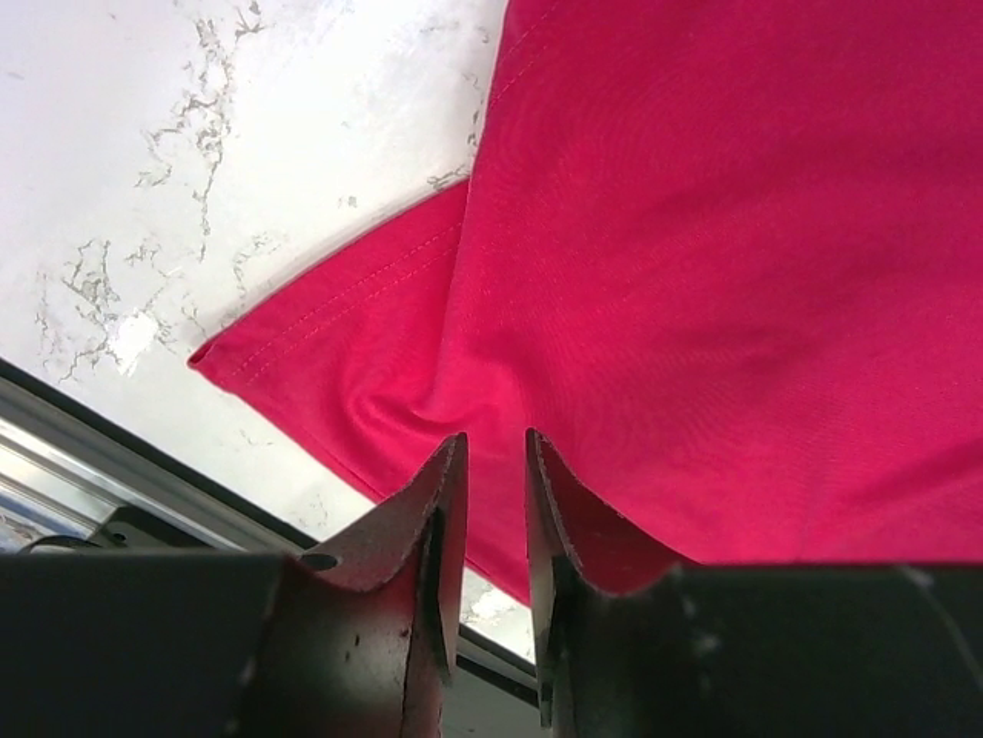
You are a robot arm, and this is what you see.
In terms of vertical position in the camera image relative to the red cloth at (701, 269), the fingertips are further down.
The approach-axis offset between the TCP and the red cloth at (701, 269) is 8 centimeters.
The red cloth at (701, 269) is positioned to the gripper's right.
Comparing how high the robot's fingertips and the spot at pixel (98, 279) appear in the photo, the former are lower.
